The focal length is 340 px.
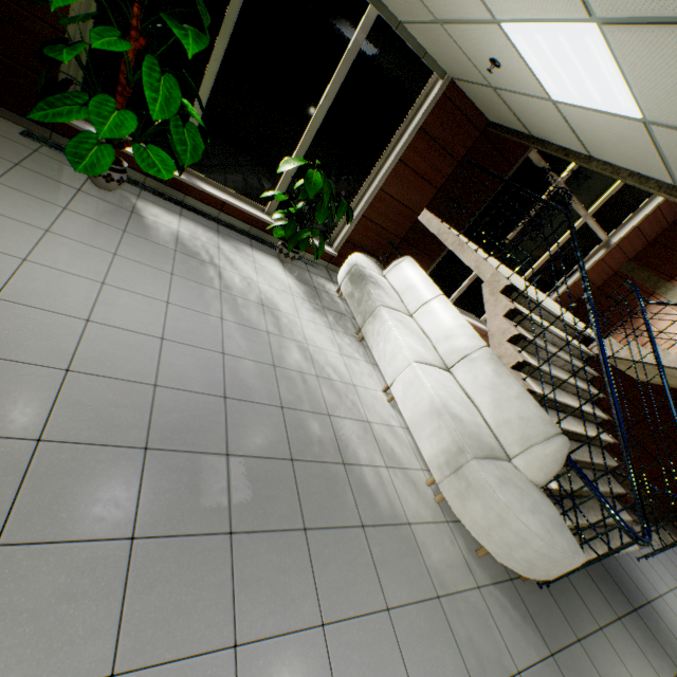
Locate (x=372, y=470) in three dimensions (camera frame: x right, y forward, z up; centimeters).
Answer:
(30, 298, -116)

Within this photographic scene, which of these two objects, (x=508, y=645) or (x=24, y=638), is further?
(x=508, y=645)

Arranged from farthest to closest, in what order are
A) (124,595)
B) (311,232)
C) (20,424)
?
1. (311,232)
2. (20,424)
3. (124,595)

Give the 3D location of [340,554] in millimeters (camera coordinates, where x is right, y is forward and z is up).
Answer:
(10, 2225, -1422)

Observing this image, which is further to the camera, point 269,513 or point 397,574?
point 397,574

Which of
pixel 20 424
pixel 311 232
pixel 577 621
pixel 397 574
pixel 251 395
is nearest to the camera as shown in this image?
pixel 20 424

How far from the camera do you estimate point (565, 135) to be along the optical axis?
3828 mm

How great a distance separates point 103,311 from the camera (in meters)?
2.59

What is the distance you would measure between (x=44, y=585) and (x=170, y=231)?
359cm

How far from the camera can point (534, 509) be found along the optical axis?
2.78 m

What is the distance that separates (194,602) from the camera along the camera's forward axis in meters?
1.62

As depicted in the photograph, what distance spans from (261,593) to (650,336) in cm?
615

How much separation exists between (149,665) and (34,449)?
3.75 ft

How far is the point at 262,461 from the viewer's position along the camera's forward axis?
7.92 feet

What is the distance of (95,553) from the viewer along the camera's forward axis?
155 centimetres

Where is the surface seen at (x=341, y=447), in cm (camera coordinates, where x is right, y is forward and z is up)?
(2, 296, -96)

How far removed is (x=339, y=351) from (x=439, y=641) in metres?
2.77

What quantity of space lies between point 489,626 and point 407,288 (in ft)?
12.6

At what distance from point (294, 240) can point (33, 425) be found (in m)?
3.63

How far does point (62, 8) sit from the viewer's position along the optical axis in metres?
3.40

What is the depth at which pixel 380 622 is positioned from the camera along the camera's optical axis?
6.72 ft

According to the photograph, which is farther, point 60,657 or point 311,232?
point 311,232

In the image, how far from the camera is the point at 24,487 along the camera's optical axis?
1584 mm
